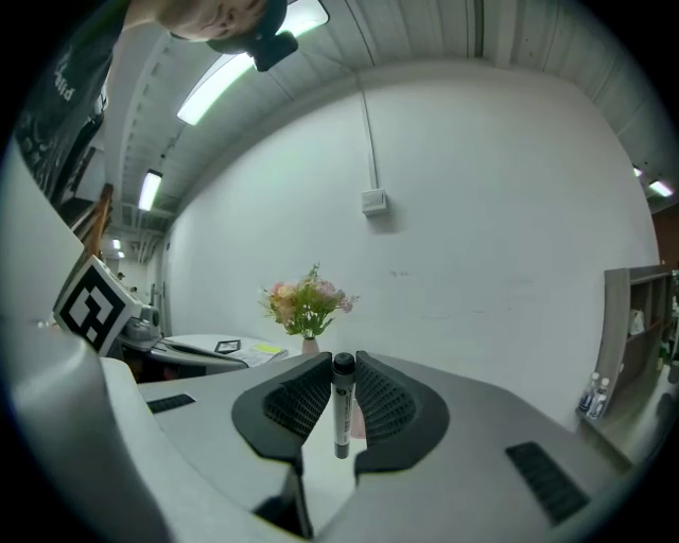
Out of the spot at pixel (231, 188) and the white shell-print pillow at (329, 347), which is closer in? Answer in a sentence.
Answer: I can't answer that: there isn't a white shell-print pillow in the photo.
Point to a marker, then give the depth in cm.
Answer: (342, 408), 10.2 centimeters
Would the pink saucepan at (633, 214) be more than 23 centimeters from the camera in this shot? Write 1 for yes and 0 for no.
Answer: I can't spot any pink saucepan.
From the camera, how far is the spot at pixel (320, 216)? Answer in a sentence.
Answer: Seen from the camera, the spot at pixel (320, 216) lies at a depth of 69.0 centimeters.
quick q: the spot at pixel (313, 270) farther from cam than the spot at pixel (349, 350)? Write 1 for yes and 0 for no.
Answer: 0
